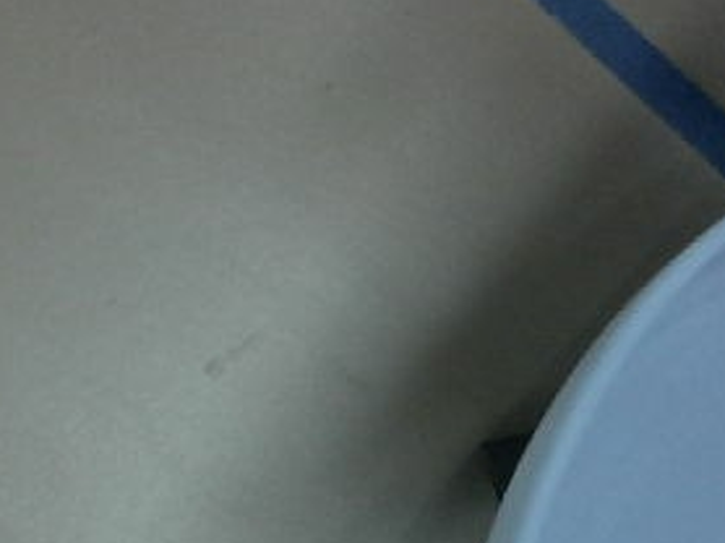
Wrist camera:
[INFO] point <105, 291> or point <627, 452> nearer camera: point <627, 452>
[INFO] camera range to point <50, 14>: 263 mm
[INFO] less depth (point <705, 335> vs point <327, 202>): point <705, 335>
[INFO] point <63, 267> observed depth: 265 mm
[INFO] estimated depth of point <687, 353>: 187 mm
